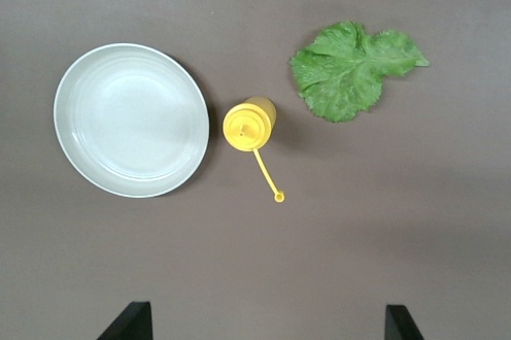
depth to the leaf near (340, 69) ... 0.51 metres
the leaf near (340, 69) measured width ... 0.14 metres
